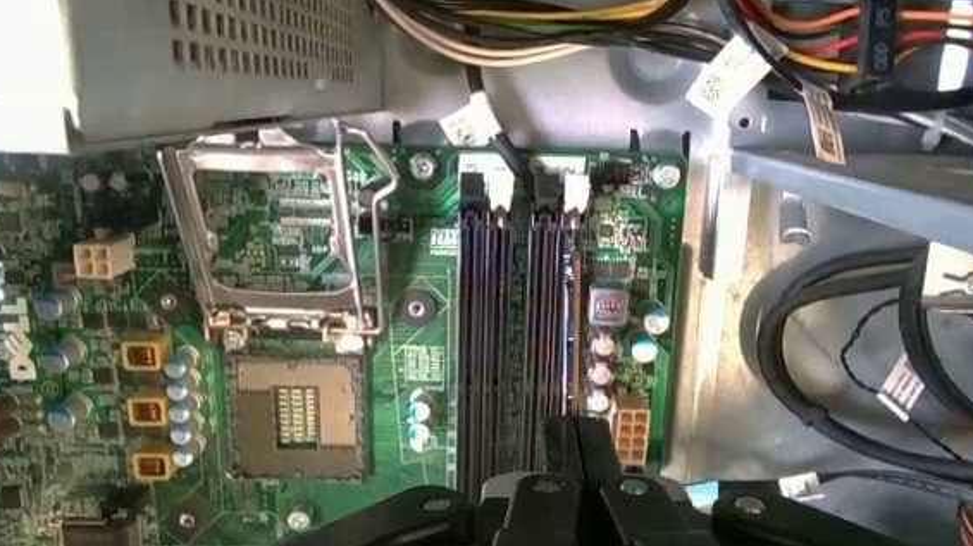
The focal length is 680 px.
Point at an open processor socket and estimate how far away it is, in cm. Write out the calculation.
Location: (288, 426)
Opposite edges: (233, 417), (362, 417)
Apparent size = 362 - 233 = 129 px
Real size ~ 4.0 cm
Distance from the camera = focal length * real size / apparent size = 680 * 4.0 / 129 = 21.1 cm
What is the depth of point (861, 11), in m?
0.17
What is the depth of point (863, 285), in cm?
21.3
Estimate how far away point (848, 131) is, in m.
0.20
